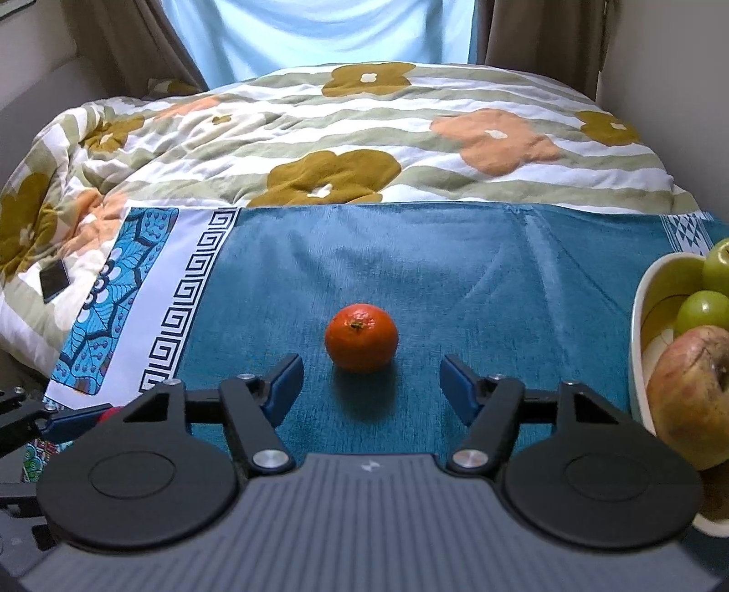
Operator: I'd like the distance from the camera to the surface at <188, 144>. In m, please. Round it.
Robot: approximately 0.75 m
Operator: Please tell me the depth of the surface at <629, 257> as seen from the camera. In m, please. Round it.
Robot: approximately 0.21 m
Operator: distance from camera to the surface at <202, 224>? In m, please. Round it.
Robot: approximately 0.26 m
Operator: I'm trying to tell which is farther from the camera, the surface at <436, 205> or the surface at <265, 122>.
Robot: the surface at <265, 122>
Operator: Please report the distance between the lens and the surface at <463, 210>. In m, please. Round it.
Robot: approximately 0.25 m
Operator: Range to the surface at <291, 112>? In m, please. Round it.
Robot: approximately 0.81 m
